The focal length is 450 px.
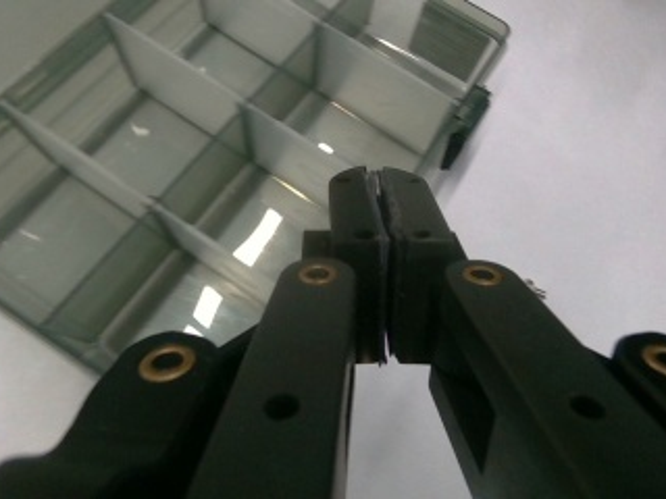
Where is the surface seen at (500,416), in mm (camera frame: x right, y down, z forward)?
(23, 23, 61)

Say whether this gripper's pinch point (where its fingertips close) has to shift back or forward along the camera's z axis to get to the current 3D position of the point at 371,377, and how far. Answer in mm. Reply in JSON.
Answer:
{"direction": "forward", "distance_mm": 68}

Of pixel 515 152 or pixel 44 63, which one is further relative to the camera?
pixel 515 152

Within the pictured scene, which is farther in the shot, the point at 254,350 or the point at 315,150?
the point at 315,150

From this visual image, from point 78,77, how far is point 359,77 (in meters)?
0.120

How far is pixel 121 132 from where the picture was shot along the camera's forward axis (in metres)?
0.196

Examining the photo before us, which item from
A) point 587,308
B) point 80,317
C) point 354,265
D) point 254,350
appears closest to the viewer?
point 254,350

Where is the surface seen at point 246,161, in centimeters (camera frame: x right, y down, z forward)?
(-3.7, -3.8, 19.4)

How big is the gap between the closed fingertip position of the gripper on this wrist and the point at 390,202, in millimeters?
9

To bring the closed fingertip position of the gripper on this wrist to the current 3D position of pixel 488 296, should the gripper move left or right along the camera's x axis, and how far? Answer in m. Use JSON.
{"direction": "right", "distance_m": 0.017}

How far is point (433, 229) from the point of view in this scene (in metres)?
0.089

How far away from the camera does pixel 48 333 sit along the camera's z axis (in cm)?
13.1

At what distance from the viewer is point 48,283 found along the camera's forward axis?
174mm

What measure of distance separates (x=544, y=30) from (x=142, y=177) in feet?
0.739

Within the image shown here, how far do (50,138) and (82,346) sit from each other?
2.69 inches

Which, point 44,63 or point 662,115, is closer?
point 44,63

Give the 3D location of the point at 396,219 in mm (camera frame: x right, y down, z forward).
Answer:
(13, -6, 95)

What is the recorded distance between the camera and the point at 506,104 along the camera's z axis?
0.744 feet

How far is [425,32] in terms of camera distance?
20.9cm

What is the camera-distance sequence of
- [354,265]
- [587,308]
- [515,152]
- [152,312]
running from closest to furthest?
[354,265]
[152,312]
[587,308]
[515,152]

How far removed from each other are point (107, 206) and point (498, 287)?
16.4 centimetres

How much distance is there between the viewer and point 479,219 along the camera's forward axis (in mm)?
204

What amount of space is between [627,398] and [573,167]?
19.6cm

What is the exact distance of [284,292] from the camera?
7.6cm

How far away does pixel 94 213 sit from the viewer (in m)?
0.184

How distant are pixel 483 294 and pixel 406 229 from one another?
0.022 m

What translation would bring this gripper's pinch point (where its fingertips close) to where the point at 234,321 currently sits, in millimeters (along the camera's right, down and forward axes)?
(-46, 32, 69)
